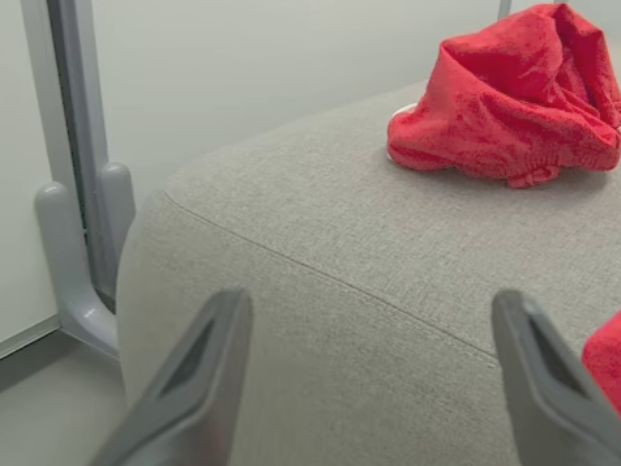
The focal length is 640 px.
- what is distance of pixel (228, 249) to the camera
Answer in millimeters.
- 442 millimeters
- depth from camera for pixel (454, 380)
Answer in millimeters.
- 330 millimeters
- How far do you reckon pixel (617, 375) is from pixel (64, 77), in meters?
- 0.685 meters
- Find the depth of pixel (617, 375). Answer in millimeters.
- 153 millimeters
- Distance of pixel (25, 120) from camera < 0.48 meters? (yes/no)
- no
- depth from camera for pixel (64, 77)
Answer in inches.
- 28.2 inches
